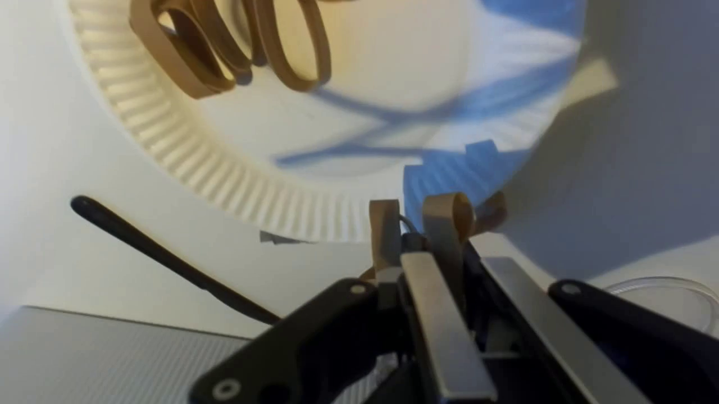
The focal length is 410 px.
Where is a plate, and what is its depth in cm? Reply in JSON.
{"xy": [423, 124], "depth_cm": 21.2}
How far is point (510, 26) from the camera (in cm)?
17.5
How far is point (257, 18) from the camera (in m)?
0.180
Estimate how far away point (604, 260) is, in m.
0.261
